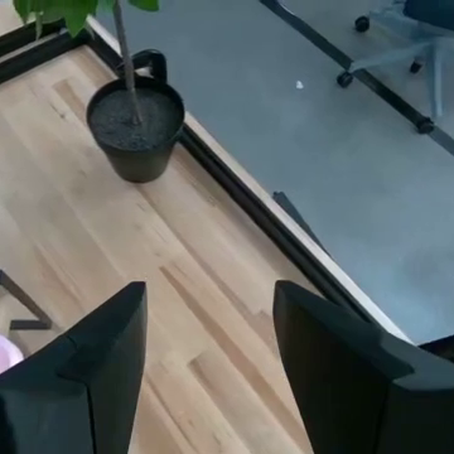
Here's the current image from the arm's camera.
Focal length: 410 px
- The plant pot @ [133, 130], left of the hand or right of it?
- left
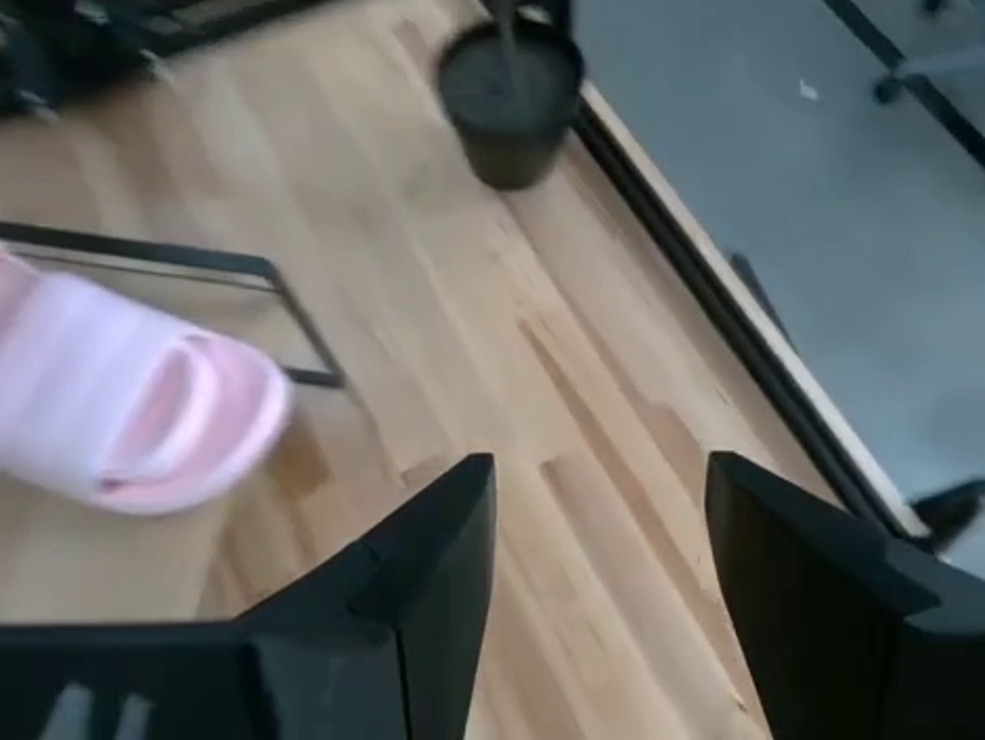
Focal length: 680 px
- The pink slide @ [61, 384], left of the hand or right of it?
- left
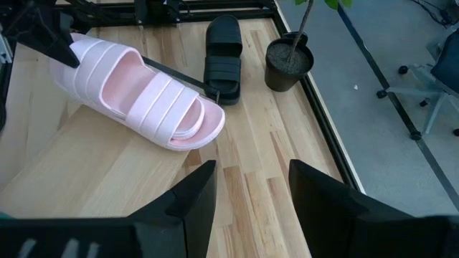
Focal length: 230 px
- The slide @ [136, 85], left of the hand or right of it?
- left
